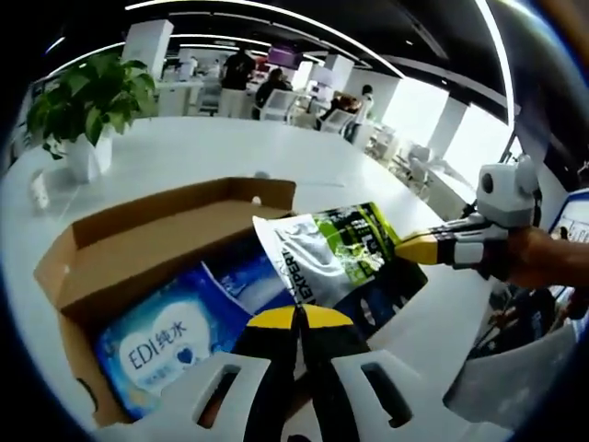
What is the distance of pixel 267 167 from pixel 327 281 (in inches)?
17.78

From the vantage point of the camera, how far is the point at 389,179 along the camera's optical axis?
0.800 meters

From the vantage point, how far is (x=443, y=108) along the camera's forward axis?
329.1 centimetres

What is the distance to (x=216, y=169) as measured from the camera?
1.456 ft

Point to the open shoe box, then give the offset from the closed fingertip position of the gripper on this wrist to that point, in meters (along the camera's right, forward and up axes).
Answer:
[156, 230], offset (-0.183, 0.077, 0.038)

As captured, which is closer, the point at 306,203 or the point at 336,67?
the point at 306,203

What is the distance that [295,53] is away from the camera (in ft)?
7.380

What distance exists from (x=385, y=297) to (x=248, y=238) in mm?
149

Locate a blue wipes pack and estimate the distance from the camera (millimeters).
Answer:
(161, 336), 112 millimeters

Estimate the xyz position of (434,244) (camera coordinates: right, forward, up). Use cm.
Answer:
(12.4, 15.0, -2.2)

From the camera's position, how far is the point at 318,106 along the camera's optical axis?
3296 millimetres

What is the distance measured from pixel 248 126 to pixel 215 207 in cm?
67.6

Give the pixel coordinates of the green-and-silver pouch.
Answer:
(342, 253)

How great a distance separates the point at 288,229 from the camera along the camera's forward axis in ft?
0.497

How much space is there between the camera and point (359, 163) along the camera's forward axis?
2.674 ft

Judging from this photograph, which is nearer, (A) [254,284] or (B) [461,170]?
(A) [254,284]

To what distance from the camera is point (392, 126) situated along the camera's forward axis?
4.553 metres

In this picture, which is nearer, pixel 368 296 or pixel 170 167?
pixel 368 296

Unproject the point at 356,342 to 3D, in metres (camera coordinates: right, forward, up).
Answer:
(0.024, 0.069, -0.052)

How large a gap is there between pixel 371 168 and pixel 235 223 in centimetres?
76.7
